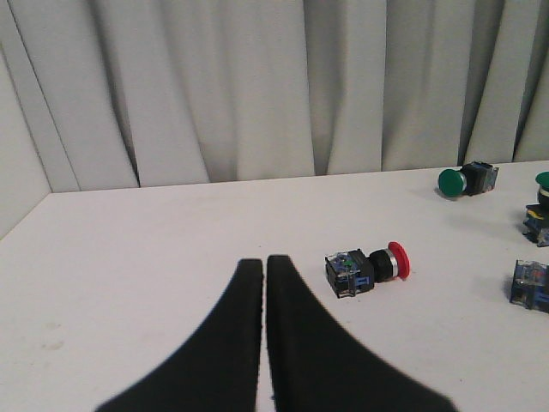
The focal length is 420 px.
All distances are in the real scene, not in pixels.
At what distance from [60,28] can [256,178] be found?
325 mm

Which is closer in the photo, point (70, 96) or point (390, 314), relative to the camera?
point (390, 314)

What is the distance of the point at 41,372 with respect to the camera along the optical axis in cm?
37.5

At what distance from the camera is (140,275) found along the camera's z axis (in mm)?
493

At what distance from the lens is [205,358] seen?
0.07 metres

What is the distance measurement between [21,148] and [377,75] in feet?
1.65

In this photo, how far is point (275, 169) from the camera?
25.24 inches

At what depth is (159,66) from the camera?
557 millimetres

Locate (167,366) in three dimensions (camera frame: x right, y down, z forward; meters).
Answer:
(-0.017, 0.029, 0.067)

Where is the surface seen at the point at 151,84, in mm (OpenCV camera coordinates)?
(-165, -137, 565)

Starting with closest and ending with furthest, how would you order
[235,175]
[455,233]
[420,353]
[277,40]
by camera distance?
[420,353] < [455,233] < [277,40] < [235,175]

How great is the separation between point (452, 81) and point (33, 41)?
0.55 meters

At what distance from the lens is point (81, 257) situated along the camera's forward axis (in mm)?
538

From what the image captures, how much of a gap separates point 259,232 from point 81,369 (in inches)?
9.99

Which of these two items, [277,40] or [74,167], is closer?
[277,40]

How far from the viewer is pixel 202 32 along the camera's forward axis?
1.848ft

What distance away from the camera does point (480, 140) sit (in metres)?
0.63

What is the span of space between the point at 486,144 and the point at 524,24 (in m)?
0.17

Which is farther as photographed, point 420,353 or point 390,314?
point 390,314

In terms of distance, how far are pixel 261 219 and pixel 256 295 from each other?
482 mm

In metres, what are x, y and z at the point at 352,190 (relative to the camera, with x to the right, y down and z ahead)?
(0.117, 0.006, 0.628)

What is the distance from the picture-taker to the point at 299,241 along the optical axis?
52.3 centimetres

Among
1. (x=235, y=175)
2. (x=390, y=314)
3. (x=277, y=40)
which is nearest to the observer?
(x=390, y=314)
